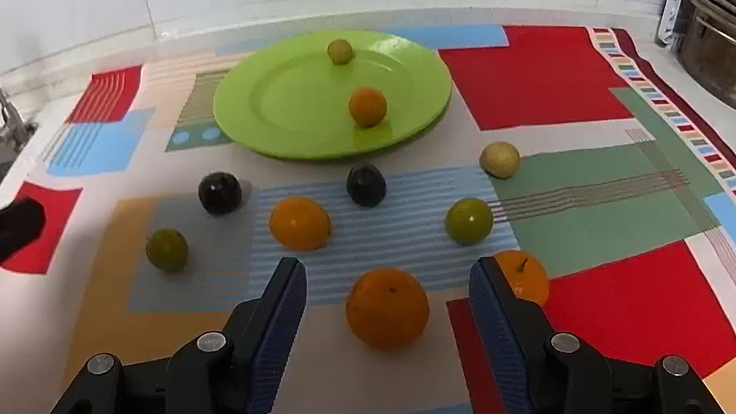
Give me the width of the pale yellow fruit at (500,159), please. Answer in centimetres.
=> Around 2.9 cm.
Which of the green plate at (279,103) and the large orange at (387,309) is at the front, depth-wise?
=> The large orange.
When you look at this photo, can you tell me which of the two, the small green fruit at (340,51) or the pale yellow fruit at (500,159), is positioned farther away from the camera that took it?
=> The small green fruit.
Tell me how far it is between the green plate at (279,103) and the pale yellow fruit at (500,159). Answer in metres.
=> Around 0.203 m.
